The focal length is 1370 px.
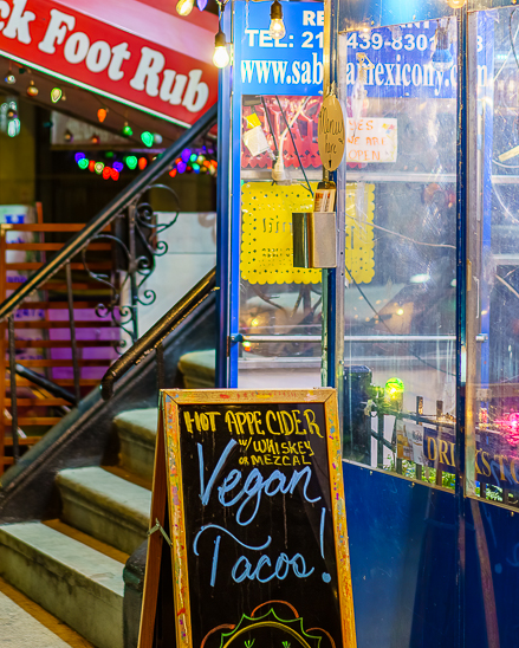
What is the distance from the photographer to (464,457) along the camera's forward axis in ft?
14.9

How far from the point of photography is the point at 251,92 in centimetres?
566

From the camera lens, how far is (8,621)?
255 inches

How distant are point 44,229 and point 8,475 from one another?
2.28 m

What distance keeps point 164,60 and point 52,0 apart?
866mm

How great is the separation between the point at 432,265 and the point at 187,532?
4.30 ft

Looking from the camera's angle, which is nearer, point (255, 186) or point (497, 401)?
point (497, 401)

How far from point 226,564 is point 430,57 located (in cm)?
194

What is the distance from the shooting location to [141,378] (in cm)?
805

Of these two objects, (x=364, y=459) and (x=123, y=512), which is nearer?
(x=364, y=459)

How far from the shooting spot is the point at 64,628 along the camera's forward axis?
6448 millimetres

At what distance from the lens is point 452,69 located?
16.0 feet

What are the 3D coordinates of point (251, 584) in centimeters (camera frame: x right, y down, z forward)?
(-3, 84, 450)

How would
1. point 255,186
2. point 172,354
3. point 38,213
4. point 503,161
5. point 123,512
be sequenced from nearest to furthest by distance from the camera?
point 503,161
point 255,186
point 123,512
point 172,354
point 38,213

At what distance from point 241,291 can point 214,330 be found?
7.63 ft

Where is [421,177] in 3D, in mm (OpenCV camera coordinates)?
(587, -531, 4997)

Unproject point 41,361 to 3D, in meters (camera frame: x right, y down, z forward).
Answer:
(-1.43, 0.25, 8.98)

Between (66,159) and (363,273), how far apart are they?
10.1 m

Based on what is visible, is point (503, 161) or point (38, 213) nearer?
point (503, 161)

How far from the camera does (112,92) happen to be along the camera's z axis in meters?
8.95

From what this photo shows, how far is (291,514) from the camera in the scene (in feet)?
15.0

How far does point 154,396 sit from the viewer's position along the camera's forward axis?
8.14m

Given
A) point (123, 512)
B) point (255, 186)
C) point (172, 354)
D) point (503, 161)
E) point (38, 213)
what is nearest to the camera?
point (503, 161)
